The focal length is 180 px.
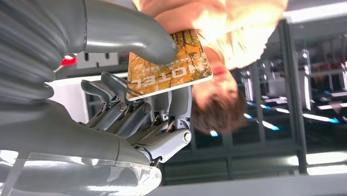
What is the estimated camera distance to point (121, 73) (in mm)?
881

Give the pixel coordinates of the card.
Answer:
(169, 67)

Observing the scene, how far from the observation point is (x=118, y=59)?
900mm
